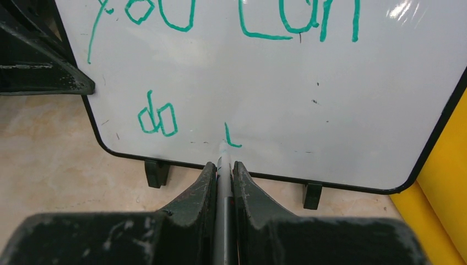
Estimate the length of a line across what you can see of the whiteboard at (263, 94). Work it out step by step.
True size ~ 29.4 cm
Endpoints: (92, 94), (451, 94)
Size in pixels = 451 - 92 = 359 px
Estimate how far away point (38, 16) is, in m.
0.220
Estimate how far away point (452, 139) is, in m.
0.204
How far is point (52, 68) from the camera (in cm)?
20.8
